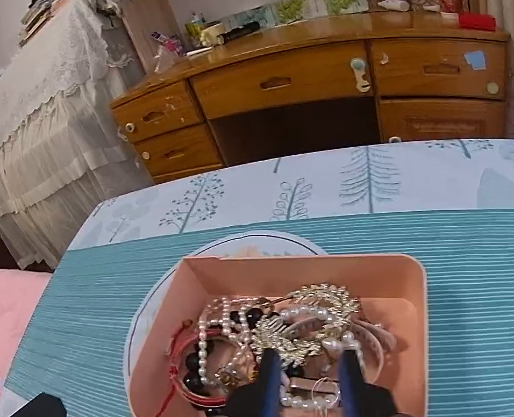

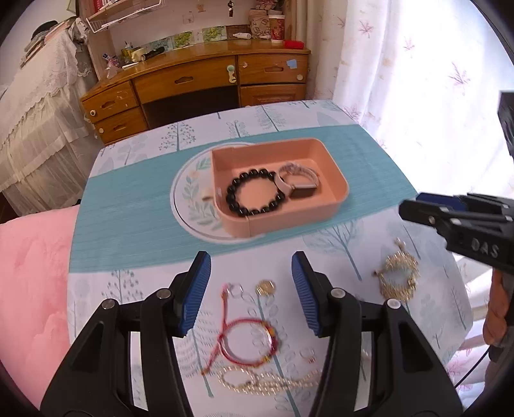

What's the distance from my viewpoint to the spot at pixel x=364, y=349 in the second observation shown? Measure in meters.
0.159
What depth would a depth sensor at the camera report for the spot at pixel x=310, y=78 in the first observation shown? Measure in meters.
0.801
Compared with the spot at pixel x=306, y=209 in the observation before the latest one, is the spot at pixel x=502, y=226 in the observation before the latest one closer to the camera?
Yes.
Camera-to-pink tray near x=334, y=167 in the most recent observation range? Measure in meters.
0.272
